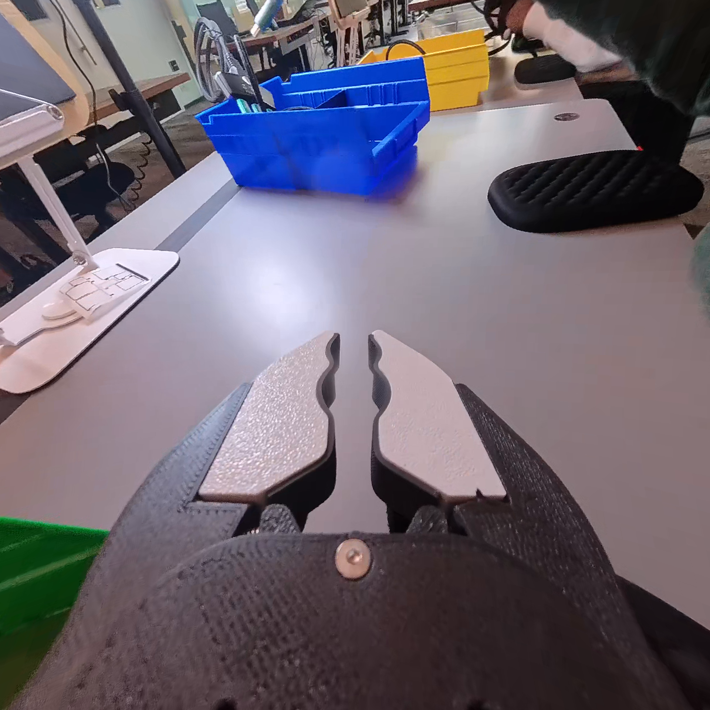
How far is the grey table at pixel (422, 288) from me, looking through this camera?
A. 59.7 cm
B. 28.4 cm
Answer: B
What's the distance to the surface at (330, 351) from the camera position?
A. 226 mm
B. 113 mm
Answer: B
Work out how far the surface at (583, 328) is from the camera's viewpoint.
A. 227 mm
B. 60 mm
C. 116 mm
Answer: A
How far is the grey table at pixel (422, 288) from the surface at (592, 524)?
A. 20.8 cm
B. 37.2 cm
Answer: A
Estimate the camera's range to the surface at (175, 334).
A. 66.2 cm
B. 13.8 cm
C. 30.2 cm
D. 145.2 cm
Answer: C
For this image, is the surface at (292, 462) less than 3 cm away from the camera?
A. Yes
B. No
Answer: B
